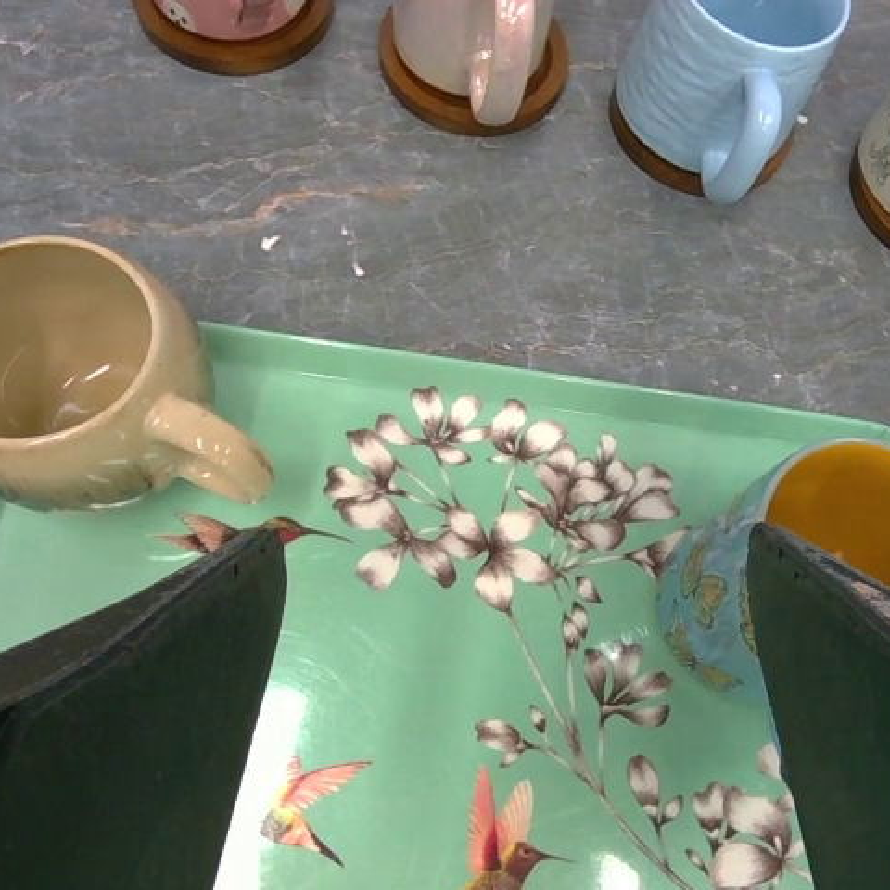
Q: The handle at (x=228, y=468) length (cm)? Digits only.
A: 5.1
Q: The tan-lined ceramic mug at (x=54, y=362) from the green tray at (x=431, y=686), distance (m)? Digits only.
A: 0.212
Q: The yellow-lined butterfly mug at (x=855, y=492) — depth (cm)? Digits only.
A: 30.5
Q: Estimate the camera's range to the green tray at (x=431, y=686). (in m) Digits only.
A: 0.341
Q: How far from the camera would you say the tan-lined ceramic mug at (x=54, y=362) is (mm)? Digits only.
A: 340
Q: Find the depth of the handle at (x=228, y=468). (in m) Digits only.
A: 0.297
